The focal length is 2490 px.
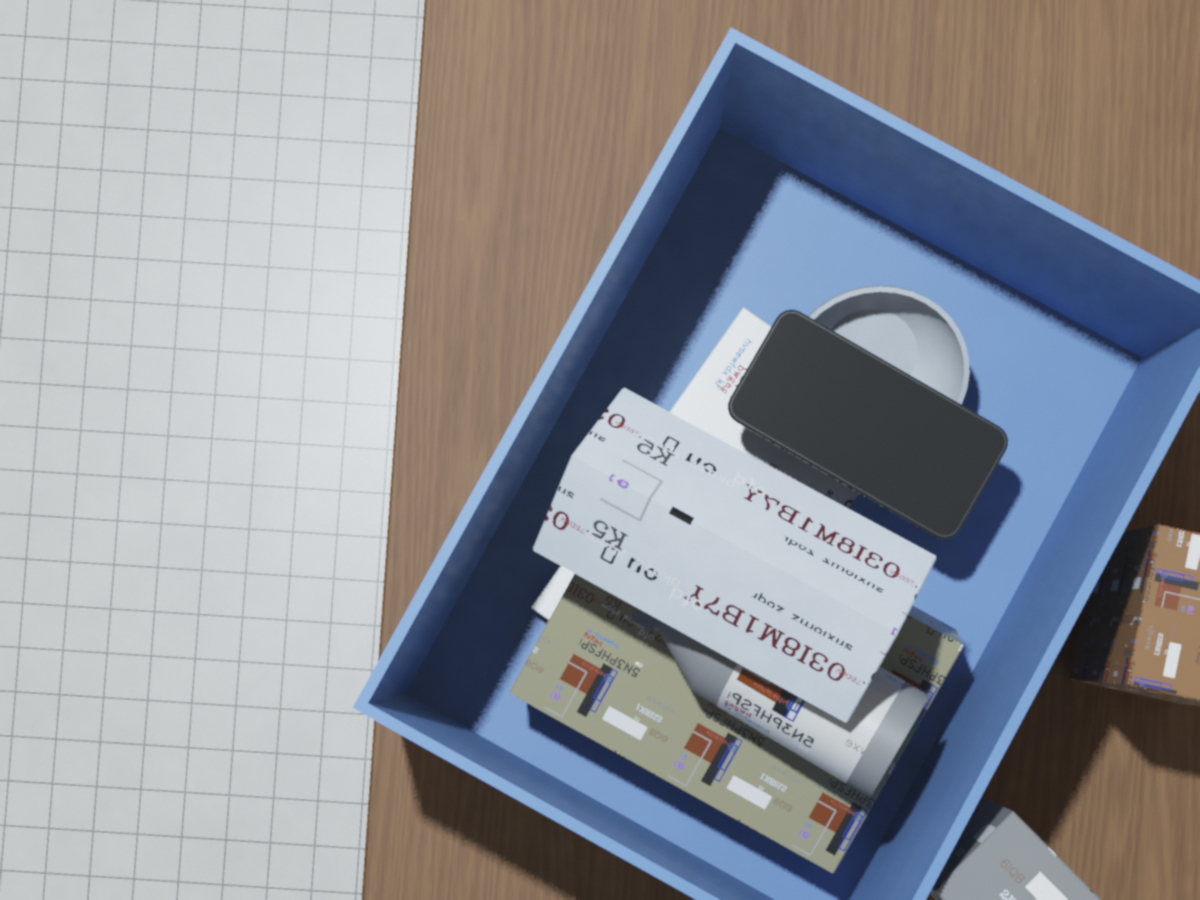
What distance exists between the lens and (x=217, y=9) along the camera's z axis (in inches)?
91.39

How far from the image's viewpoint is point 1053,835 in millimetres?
1473

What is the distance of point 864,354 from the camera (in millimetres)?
1402

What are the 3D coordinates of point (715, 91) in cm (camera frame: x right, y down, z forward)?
(6.2, -19.2, 133.1)

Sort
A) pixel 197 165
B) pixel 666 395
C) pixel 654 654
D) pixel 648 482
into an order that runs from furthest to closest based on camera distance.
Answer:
pixel 197 165 > pixel 666 395 > pixel 654 654 > pixel 648 482

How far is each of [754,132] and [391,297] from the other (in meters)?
0.883

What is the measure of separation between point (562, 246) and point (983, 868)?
46.1 centimetres

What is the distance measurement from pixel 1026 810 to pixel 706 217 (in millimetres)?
401

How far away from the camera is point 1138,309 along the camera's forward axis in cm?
137.9

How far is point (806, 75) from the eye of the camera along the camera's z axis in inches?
50.60

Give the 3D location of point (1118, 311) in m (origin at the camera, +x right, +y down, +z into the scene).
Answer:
(0.294, -0.078, 1.409)

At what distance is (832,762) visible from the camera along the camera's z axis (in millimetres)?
1327

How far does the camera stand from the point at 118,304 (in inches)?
90.60

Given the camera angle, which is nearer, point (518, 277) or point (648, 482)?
point (648, 482)

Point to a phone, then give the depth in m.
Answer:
(867, 424), 1.400 m

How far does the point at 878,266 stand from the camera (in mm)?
1496

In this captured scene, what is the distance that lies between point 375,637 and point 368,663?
25 millimetres

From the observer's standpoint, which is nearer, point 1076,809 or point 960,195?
point 960,195
